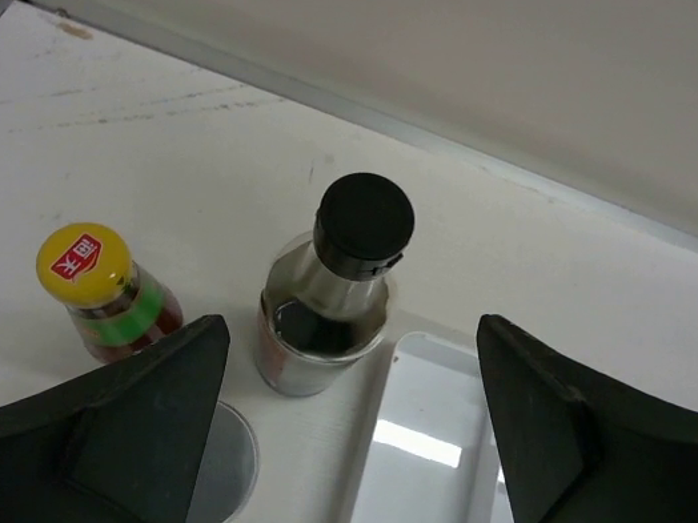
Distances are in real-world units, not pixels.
**Point (358, 228) from point (160, 57), distance?**
0.387 m

**Find the distance between point (474, 293) and the camera.**
0.440 m

**is point (590, 462) nearer to camera compared to point (273, 184)**
Yes

**What depth would a depth sensor at the camera report for point (694, 252)?**
0.505 m

**How far is it from point (694, 252) over to point (590, 462)?**
0.535 m

